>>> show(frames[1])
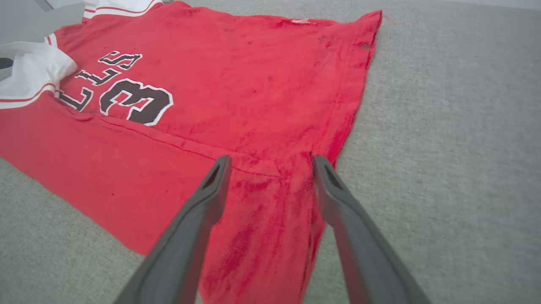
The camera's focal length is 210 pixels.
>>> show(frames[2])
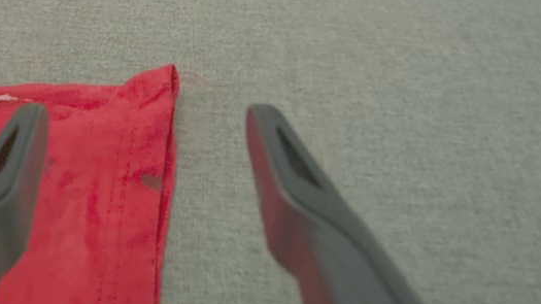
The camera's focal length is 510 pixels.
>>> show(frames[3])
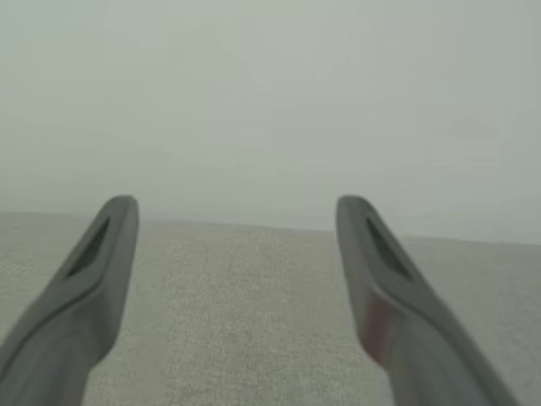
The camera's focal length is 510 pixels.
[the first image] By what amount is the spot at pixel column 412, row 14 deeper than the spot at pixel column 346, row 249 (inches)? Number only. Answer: 5.8
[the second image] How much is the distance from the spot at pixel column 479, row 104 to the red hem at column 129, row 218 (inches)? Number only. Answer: 6.5
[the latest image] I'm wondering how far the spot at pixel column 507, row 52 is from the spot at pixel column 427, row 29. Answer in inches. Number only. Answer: 3.6
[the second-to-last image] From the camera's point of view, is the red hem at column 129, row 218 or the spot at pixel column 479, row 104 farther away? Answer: spot at pixel column 479, row 104
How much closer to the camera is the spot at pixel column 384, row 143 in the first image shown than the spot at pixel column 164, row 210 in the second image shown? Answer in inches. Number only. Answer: 1.7
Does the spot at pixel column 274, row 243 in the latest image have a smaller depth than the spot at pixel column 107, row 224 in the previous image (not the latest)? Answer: No.
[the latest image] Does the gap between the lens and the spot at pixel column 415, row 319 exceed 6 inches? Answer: No.
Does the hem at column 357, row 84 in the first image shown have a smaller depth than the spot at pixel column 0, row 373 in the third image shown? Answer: No.
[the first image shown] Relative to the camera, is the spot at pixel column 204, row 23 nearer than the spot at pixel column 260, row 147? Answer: No.
